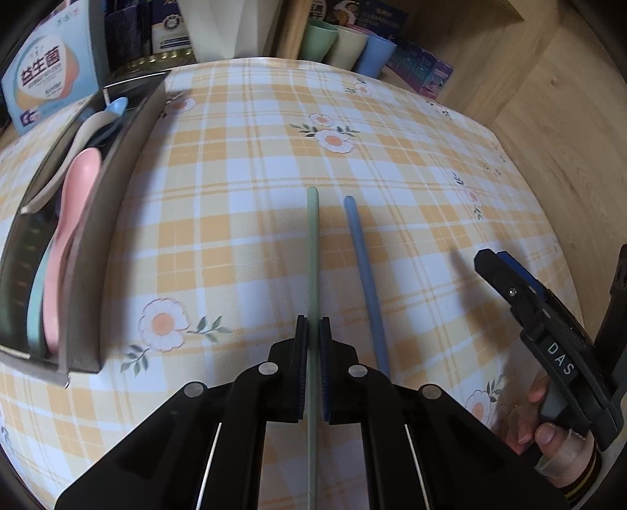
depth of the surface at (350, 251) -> It's roughly 16.0 cm from the lens.
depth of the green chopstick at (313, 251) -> It's roughly 15.2 cm from the lens.
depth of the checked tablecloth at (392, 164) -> It's roughly 22.0 cm from the lens.
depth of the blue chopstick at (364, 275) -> It's roughly 15.3 cm from the lens.
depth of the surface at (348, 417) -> It's roughly 6.6 cm from the lens.
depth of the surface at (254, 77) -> It's roughly 24.1 cm from the lens.
